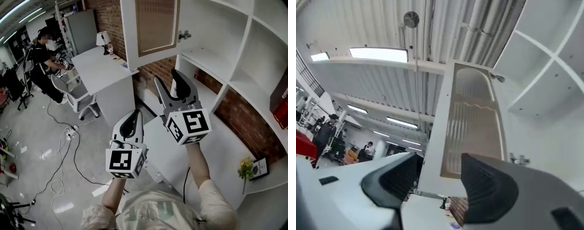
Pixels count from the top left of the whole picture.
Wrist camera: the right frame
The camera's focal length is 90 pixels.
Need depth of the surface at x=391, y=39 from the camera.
Roughly 128.3 cm from the viewpoint.
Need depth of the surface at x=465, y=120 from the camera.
Roughly 31.7 cm from the viewpoint.
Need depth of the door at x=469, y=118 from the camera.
Roughly 32.1 cm from the viewpoint.
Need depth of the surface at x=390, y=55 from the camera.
Roughly 119.9 cm from the viewpoint.
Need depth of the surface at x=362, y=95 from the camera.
Roughly 304.4 cm from the viewpoint.
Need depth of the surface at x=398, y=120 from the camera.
Roughly 360.5 cm from the viewpoint.
